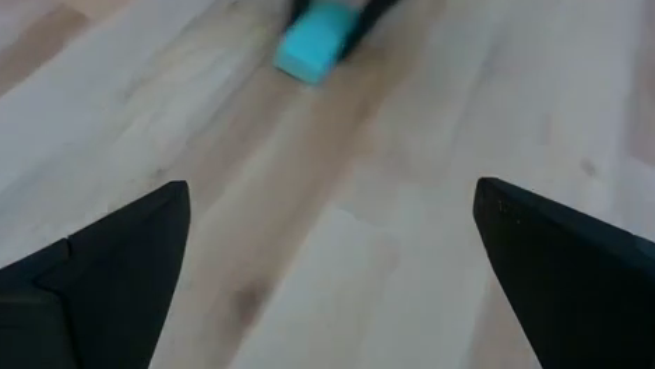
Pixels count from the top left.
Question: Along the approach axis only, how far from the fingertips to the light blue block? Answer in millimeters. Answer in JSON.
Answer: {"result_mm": 170}

